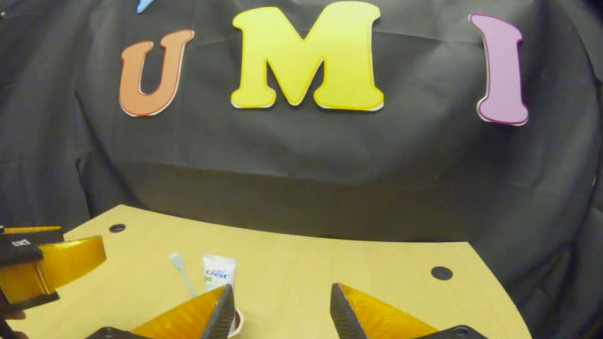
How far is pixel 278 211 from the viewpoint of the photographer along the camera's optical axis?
61.2 centimetres

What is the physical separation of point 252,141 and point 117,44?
57.5cm

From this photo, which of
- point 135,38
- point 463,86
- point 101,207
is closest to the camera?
point 463,86

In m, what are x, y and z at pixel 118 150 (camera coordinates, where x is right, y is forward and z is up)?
(-0.538, 0.609, 0.083)

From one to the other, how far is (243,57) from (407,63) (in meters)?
0.364

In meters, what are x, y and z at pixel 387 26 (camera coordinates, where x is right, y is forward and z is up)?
(0.192, 0.452, 0.360)

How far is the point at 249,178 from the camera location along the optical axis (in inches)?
23.67

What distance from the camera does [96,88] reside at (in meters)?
0.548

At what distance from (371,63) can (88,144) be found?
32.39 inches

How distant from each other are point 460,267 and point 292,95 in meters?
0.546

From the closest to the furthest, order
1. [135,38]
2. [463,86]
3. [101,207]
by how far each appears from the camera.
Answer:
[463,86] < [135,38] < [101,207]

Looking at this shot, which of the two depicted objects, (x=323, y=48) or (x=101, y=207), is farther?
(x=101, y=207)

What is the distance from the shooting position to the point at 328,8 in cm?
46.7

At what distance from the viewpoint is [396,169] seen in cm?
52.6

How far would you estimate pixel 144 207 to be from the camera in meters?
0.680

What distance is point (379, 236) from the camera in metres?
0.578

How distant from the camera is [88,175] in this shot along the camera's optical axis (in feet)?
1.981

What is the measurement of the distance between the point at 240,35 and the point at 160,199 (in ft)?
1.851

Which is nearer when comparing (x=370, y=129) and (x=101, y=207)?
(x=370, y=129)

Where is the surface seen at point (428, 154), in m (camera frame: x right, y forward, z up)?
(0.276, 0.502, 0.044)

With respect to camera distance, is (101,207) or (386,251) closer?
(386,251)

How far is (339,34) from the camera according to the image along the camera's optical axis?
0.480m

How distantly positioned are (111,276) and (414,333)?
0.521 meters
